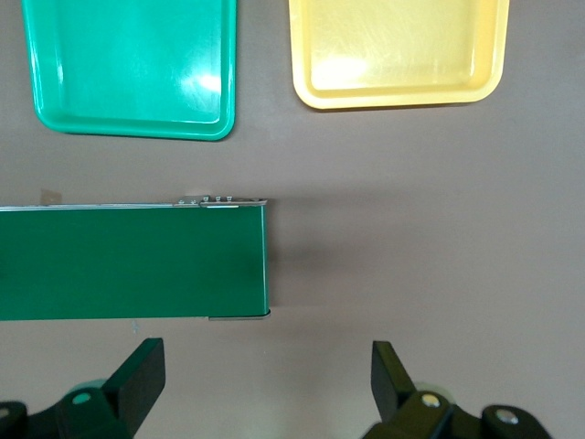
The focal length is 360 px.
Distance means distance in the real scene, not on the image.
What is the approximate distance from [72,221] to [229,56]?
283mm

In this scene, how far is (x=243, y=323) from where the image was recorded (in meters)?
0.55

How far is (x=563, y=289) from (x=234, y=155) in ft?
1.77

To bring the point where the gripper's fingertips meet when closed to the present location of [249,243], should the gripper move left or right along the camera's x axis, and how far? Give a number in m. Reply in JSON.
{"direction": "left", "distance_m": 0.047}

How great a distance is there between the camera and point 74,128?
45.4cm

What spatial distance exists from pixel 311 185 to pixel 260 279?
14.9 centimetres

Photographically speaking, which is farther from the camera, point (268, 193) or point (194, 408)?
point (194, 408)

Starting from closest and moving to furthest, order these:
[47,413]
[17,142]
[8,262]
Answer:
[47,413] → [8,262] → [17,142]

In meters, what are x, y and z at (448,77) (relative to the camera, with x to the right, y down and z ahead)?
(0.204, -0.191, 0.467)

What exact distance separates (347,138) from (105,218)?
32.9 centimetres

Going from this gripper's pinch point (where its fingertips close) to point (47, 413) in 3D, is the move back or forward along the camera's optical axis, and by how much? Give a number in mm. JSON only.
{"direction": "back", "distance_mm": 59}

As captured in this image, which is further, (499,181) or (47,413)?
(499,181)

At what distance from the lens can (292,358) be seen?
565 millimetres

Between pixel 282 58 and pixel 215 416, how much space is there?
56.8 cm

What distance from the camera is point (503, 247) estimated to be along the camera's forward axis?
52.6 centimetres

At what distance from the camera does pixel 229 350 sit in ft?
1.84

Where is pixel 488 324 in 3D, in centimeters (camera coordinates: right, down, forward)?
(30.7, 16.4, 55.7)

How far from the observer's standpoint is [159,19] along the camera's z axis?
0.45m

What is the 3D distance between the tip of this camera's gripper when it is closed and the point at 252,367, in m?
0.45

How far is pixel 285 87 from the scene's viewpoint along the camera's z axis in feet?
1.53

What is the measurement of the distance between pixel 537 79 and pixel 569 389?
1.659ft

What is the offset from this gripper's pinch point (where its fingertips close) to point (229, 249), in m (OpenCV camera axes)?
(-0.071, -0.024, 0.285)

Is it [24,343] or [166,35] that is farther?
[24,343]

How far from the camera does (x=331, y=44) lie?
1.491ft

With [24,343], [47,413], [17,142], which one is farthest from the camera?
[24,343]

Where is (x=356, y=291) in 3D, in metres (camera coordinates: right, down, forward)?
(0.093, 0.107, 0.539)

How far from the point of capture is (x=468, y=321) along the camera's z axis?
55.5 cm
